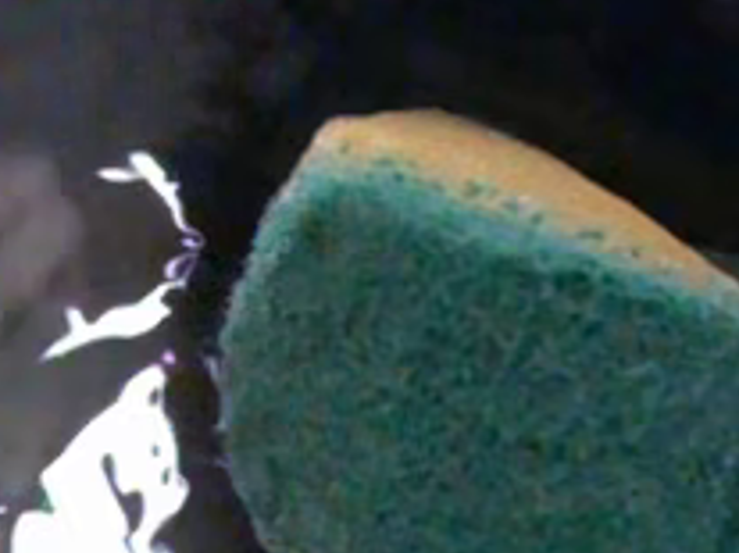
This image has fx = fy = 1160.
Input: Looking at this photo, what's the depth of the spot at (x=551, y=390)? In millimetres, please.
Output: 79
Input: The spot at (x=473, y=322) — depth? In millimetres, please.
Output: 80
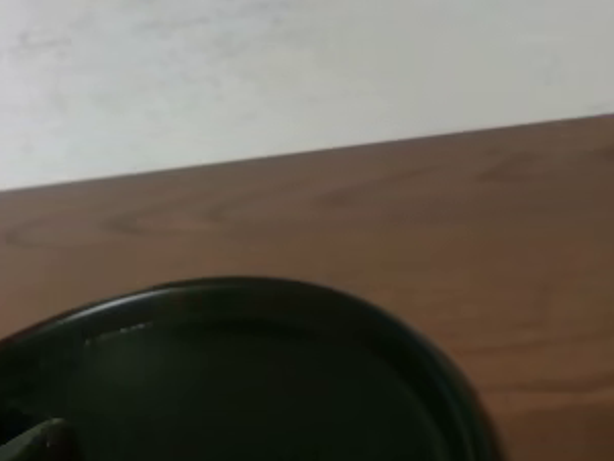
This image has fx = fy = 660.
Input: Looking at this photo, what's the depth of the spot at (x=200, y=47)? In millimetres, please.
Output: 606
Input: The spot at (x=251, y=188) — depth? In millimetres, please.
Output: 599
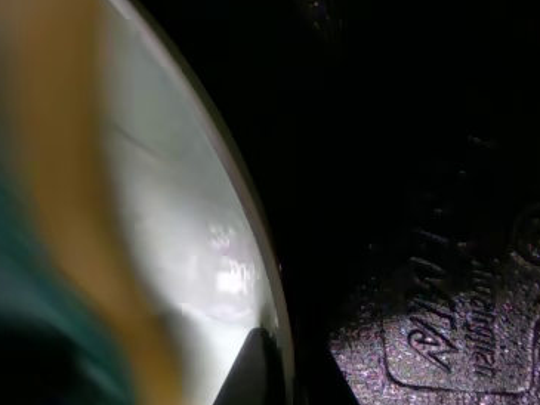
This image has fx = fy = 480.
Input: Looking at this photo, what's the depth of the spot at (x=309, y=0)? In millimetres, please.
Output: 75
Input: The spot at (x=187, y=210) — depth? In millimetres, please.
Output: 104
